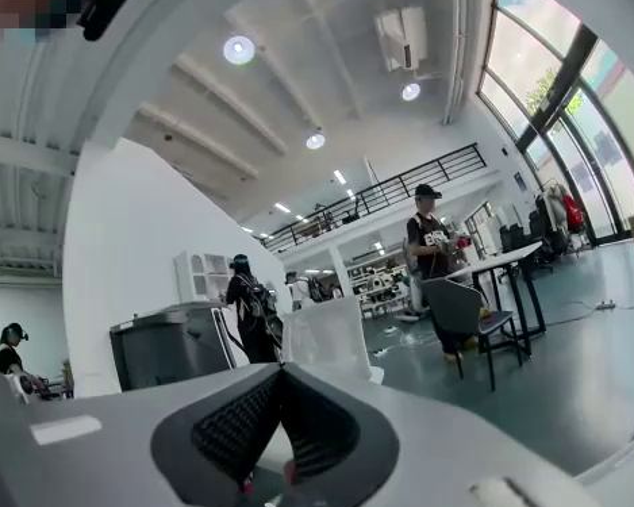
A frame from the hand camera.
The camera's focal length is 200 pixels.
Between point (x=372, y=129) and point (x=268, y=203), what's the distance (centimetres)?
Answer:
428 cm
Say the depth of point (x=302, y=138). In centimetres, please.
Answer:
644 cm
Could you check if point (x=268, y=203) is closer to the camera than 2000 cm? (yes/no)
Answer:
Yes
